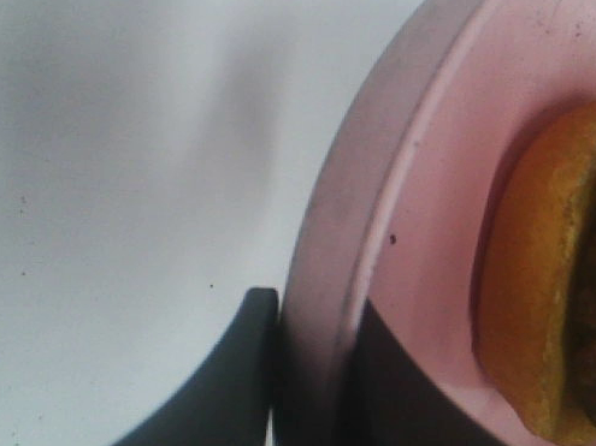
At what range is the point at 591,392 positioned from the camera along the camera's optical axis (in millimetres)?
144

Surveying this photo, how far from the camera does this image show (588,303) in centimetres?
14.3

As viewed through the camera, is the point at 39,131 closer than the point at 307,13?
Yes

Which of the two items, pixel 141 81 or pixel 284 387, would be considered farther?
pixel 141 81

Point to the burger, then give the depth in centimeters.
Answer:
(543, 296), 14.3 centimeters

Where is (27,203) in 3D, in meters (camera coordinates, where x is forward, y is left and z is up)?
(0.199, 0.089, 0.007)

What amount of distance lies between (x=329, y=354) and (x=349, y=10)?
217 millimetres

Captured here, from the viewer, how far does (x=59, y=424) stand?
220mm

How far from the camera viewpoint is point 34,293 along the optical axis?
0.21m

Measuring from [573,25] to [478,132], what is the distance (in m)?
0.04

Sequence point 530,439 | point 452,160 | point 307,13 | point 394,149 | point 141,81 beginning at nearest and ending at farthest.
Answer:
point 394,149 < point 452,160 < point 530,439 < point 141,81 < point 307,13

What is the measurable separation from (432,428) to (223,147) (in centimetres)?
18.1

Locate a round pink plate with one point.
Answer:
(458, 90)

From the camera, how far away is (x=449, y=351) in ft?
0.52

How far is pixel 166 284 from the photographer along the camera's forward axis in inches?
9.27

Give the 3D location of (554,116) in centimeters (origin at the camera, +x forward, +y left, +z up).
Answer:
(16.2, -6.9, 2.9)

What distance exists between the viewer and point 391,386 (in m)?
0.09

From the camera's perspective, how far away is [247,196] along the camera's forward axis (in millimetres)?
252

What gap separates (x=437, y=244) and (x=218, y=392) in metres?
0.08
